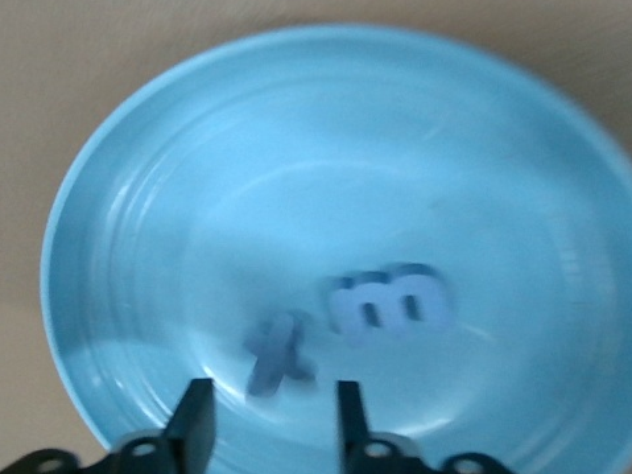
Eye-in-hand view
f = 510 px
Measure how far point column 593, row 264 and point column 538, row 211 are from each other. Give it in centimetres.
Around 2.3 cm
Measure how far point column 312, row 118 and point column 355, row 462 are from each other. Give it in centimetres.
Around 9.7 cm
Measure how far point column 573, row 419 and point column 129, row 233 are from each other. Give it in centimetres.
Around 16.4 cm
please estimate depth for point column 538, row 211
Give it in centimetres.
Around 15.8 cm
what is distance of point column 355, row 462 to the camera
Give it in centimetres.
Around 11.4 cm
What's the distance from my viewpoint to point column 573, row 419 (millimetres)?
Around 175 mm
